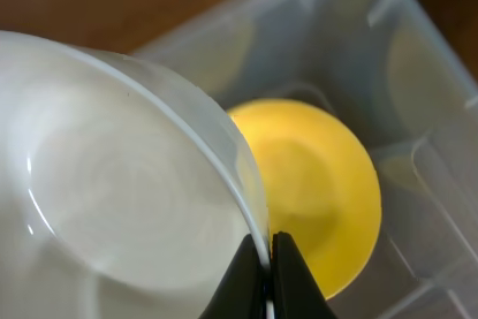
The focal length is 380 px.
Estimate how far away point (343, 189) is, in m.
0.25
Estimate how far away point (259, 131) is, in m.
0.25
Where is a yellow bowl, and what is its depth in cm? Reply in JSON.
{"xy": [317, 189], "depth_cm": 25.2}
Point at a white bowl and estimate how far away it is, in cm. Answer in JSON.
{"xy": [75, 177], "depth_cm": 13.0}
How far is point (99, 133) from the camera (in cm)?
12.3
